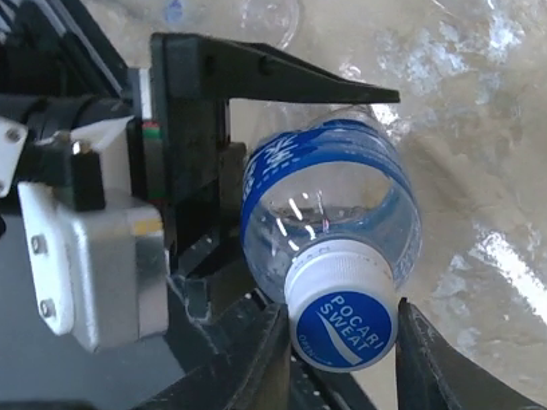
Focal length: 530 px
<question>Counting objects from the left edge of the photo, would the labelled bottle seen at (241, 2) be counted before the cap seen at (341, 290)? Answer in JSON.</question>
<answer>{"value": "yes"}</answer>
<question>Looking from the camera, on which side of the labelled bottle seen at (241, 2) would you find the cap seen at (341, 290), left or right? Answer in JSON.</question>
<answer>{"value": "right"}</answer>
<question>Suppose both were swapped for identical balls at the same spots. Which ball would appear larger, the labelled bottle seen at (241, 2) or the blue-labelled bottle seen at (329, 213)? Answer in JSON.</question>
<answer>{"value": "the blue-labelled bottle"}</answer>
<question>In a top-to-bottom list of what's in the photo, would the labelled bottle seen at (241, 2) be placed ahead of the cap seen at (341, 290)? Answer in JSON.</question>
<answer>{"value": "yes"}</answer>
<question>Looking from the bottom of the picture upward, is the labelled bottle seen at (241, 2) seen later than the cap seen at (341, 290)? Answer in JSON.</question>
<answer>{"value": "yes"}</answer>
